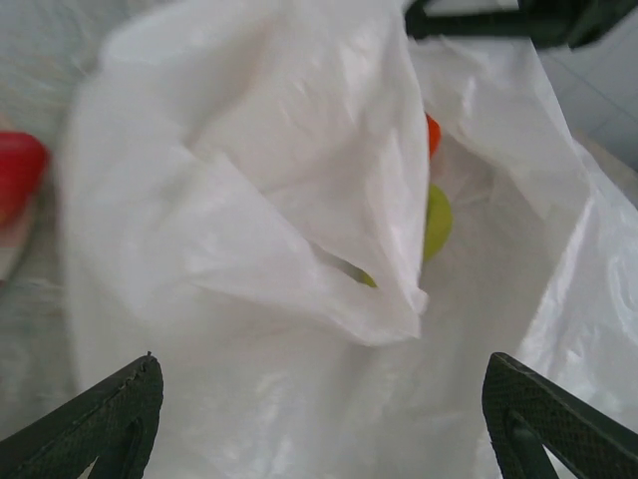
Operator: Give me the depth of the yellow-green fruit @ <437, 222>.
Robot: Around 271 mm
Operator: What's the camera's distance to the surface at <434, 165>?
Robot: Around 374 mm
Operator: Need the farther of the surface at <510, 422> and the surface at <442, 92> from the camera.
Robot: The surface at <442, 92>
Operator: Compare the depth of the surface at <613, 161> and the surface at <407, 402>; which is closer to the camera?
Robot: The surface at <407, 402>
Operator: For the log: distance between the yellow-green fruit @ <437, 222> and the surface at <442, 92>?
Robot: Around 88 mm
Operator: At what distance from the camera does the surface at <307, 36> appear?
Robot: Around 185 mm
Operator: From the camera, how far is the surface at <545, 20>?
Robot: Around 171 mm
